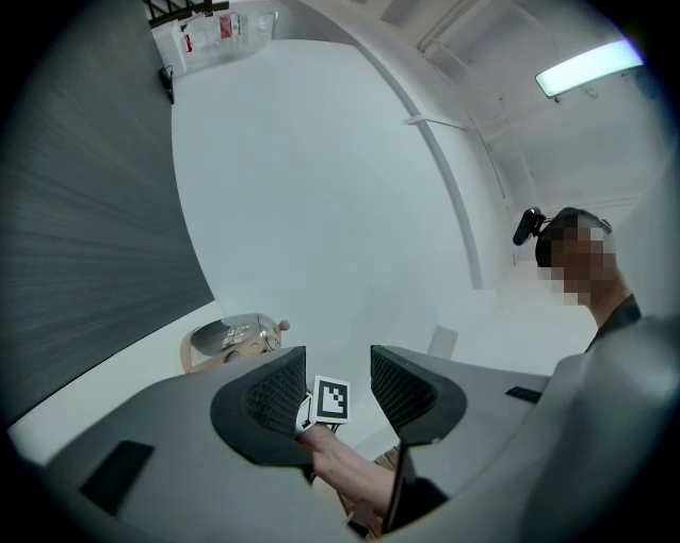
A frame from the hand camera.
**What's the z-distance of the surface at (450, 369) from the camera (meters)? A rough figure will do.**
Looks like 0.07 meters.

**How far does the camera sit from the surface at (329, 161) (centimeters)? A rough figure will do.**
About 60 centimeters from the camera.

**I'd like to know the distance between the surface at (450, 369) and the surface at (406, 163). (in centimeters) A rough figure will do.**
They're about 99 centimeters apart.

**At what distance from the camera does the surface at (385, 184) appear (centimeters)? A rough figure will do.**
69 centimeters, roughly.

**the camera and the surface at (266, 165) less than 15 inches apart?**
no

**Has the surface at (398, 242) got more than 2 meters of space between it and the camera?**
no

